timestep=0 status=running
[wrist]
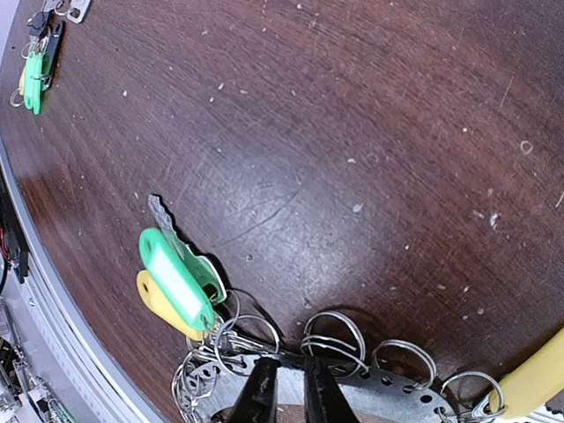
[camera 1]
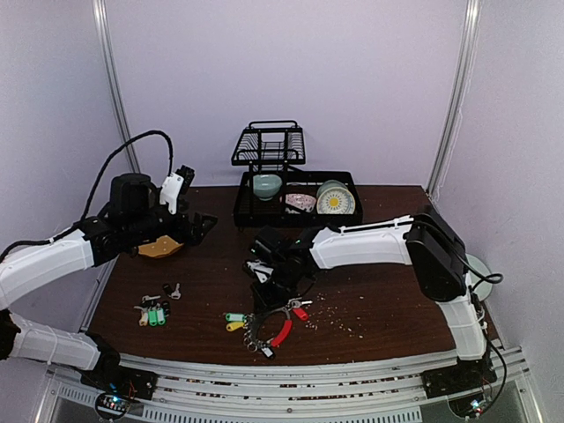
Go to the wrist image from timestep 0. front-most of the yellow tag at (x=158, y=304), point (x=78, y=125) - the yellow tag at (x=158, y=304)
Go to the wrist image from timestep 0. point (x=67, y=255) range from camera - 17.3 cm
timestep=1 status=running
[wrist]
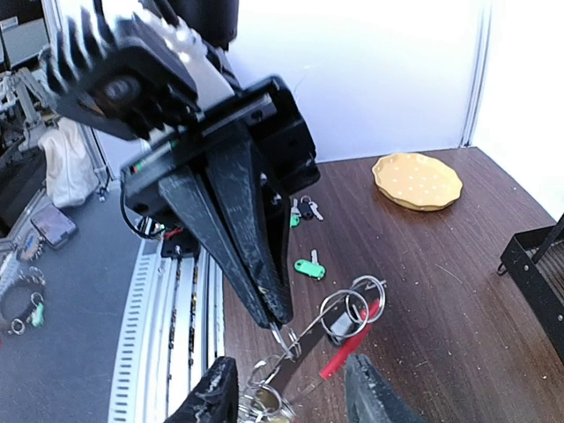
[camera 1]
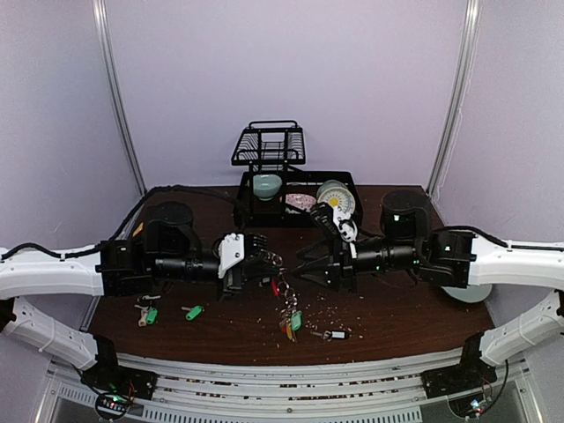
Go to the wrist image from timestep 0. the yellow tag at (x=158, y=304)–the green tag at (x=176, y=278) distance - 2.6 cm
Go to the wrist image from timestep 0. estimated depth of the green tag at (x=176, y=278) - 10.8 cm
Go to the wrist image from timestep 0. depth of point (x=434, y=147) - 7.2 cm
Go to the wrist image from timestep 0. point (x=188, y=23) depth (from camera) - 9.8 cm
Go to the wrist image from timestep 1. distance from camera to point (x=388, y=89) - 66.7 cm
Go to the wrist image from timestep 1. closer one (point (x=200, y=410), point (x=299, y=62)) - point (x=200, y=410)
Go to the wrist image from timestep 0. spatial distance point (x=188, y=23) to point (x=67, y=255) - 17.6 cm
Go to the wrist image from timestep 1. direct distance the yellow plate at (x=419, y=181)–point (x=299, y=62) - 36.6 cm
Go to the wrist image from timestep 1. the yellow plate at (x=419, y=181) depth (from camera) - 59.2 cm
